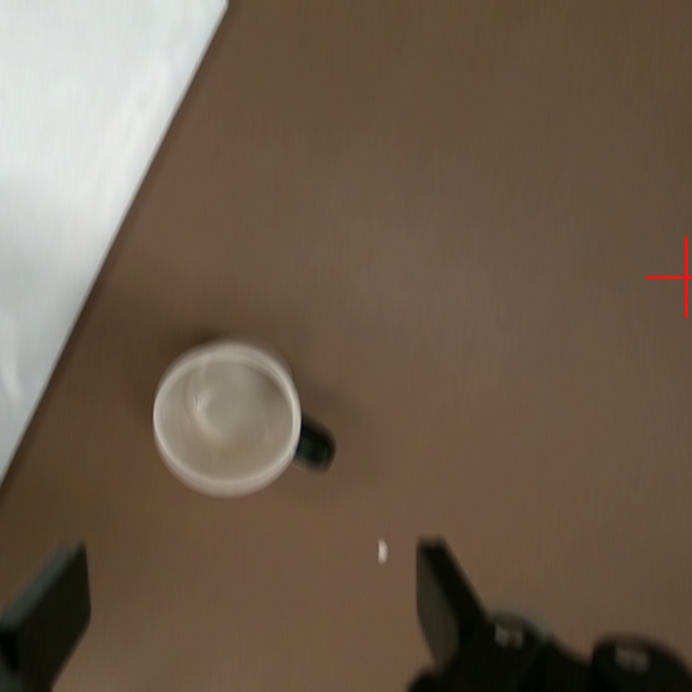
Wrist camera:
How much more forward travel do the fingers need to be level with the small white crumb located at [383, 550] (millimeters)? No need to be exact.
276 mm
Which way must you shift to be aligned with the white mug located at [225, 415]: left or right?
left
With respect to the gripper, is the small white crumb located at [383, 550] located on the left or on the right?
right
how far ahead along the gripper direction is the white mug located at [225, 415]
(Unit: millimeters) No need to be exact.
278 mm
